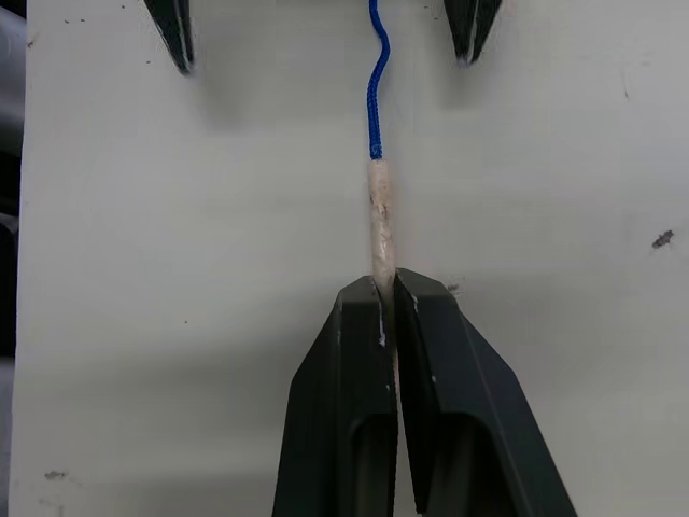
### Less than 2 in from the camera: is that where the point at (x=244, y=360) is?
no

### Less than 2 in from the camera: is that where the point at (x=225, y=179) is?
no

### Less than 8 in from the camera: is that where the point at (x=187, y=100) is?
yes

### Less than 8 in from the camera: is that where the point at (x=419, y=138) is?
yes

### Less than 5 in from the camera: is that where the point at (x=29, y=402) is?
yes

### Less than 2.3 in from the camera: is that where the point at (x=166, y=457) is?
no

